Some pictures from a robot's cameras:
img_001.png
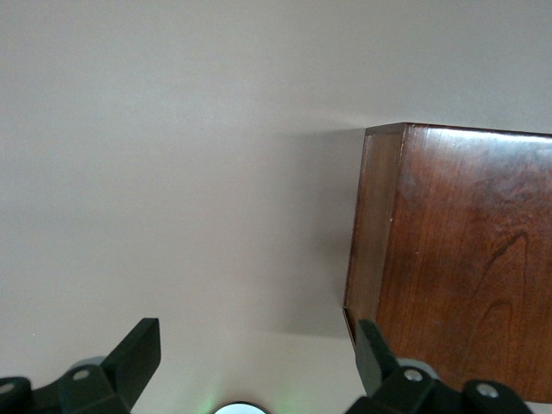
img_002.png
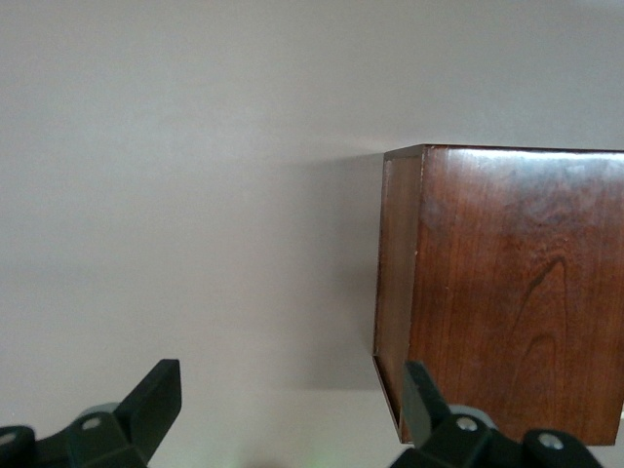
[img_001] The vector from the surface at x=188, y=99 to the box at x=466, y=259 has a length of 49.6 centimetres.
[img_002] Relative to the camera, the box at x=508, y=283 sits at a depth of 40.7 centimetres.
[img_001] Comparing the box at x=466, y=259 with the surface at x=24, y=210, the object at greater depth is the surface at x=24, y=210.
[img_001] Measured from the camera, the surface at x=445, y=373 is 43.4 centimetres away.
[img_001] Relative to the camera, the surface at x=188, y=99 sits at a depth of 58.5 centimetres.
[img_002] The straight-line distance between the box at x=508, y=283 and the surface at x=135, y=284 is 55.5 centimetres.
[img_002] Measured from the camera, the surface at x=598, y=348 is 42.0 centimetres away.
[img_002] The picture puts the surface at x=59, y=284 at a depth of 62.5 centimetres.
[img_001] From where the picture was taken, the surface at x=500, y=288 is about 40.6 centimetres away.
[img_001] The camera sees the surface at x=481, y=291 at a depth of 40.8 centimetres.
